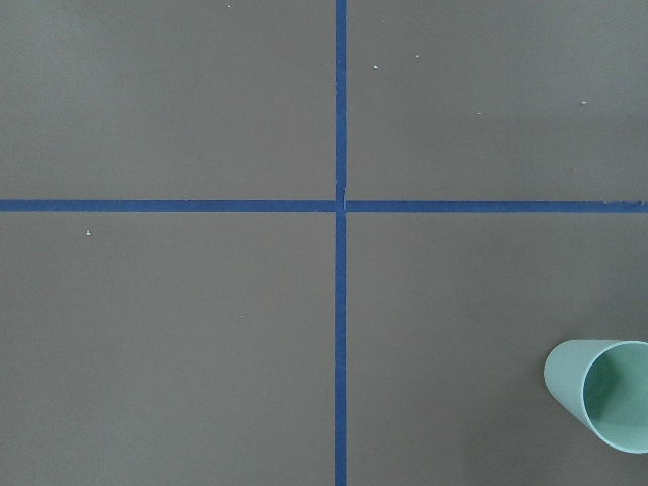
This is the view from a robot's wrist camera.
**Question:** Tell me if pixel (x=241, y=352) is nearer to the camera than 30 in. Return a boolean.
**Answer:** true

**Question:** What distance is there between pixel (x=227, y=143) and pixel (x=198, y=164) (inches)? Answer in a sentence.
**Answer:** As the crow flies, pixel (x=227, y=143) to pixel (x=198, y=164) is 1.3 in.

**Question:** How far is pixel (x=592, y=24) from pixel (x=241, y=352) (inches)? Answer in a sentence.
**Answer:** The straight-line distance between pixel (x=592, y=24) and pixel (x=241, y=352) is 17.0 in.

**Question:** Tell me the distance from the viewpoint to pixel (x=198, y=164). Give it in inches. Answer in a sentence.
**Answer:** The camera sees pixel (x=198, y=164) at a depth of 16.6 in.

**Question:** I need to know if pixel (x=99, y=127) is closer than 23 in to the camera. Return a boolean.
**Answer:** true

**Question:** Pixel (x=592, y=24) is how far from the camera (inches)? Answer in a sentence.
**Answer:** The distance between the lens and pixel (x=592, y=24) is 16.6 in.

